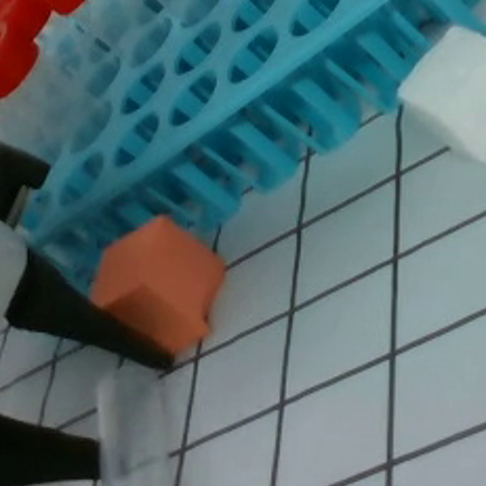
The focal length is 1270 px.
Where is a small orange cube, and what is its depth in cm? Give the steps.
Pixel: (160, 276)
Edge pixels: (109, 246), (208, 310)
Apparent span = sqrt((208 - 109)^2 + (310 - 246)^2) = 118 px
True span: about 4.7 cm
Distance = focal length * true span / apparent span = 1270 * 4.7 / 118 = 50.6 cm
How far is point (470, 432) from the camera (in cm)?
36.5
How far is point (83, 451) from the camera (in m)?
0.452
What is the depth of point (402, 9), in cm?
45.1
